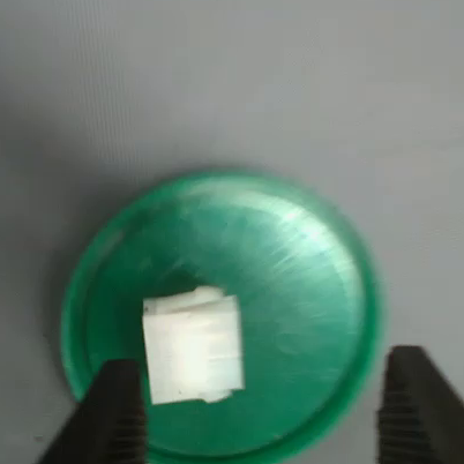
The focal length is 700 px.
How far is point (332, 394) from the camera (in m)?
0.202
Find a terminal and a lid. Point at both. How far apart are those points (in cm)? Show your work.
Terminal: pixel (193, 345), depth ≈ 18.3 cm
Lid: pixel (302, 267), depth ≈ 19.1 cm
Gap across the image ≈ 3.6 cm
Depth gap = 19.1 − 18.3 = 0.8 cm
Straight-line distance = √(gap across the image² + depth gap²) = √(3.6² + 0.8²) = 3.7 cm
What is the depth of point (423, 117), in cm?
18.2
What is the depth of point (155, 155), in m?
0.175
